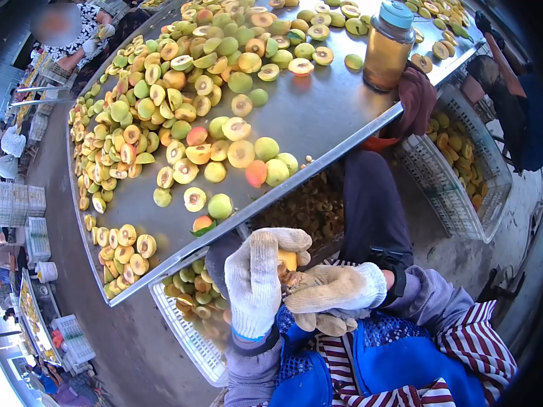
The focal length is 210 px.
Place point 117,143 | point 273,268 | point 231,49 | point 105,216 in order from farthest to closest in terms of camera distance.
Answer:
point 105,216 → point 117,143 → point 231,49 → point 273,268

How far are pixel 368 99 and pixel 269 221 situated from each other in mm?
516

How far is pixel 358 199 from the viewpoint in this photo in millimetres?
393

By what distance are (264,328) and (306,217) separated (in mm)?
555

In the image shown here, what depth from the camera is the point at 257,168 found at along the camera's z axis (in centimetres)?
42.9

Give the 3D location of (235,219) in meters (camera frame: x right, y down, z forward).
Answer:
(-0.075, 0.034, 0.426)

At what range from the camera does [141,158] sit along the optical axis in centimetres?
50.2

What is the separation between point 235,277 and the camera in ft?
0.626

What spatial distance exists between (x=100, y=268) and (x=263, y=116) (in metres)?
0.757

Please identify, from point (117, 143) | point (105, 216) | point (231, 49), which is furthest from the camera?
point (105, 216)

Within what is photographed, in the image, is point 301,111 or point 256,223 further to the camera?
point 256,223

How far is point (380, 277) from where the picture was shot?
210mm

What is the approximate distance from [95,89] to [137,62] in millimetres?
602

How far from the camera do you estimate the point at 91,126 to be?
26.83 inches

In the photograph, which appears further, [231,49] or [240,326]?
[231,49]

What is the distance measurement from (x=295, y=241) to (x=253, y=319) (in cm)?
9.4

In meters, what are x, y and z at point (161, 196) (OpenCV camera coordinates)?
(-0.292, -0.019, 0.503)

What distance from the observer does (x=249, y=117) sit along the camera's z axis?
0.498 m

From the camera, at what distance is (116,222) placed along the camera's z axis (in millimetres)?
569

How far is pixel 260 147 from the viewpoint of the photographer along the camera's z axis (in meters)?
0.440

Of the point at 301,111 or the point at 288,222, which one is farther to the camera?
the point at 288,222

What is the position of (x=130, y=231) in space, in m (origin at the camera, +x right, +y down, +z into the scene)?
(-0.415, 0.086, 0.515)

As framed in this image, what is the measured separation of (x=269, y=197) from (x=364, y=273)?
0.816 feet
